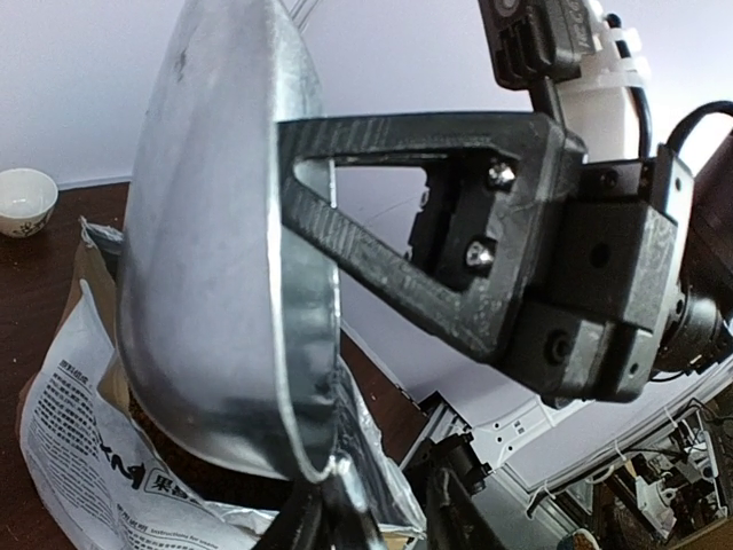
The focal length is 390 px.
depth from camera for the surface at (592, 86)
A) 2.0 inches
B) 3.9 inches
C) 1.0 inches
B)
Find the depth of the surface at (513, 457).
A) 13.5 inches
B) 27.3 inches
B)
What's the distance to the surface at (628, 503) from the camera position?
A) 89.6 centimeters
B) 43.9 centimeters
A)
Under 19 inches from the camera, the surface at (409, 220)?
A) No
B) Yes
A)
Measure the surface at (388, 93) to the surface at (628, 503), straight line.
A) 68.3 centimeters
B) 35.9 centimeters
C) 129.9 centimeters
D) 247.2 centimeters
C)
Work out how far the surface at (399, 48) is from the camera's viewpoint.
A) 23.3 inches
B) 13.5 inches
A)
